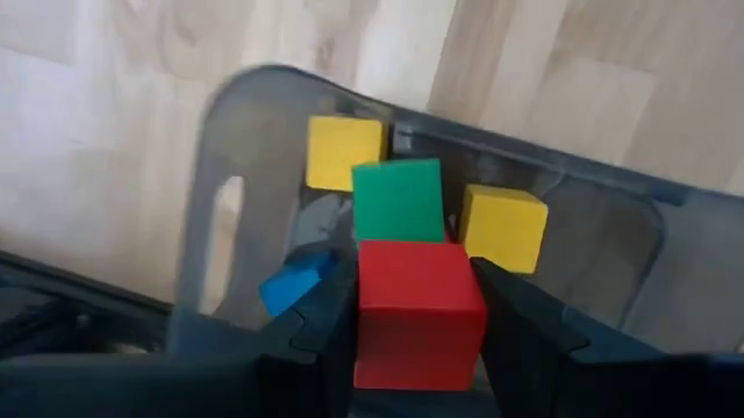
Tell me if the small yellow block at (347, 141) is wider than 3 in. Return a boolean. false
What's the actual width across the red block at (422, 307)? Answer in a sentence. I'd say 1.1 in.
I'd like to know which is nearer the camera: the small yellow block at (347, 141) or the red block at (422, 307). Answer in a sentence. Pretty sure it's the red block.
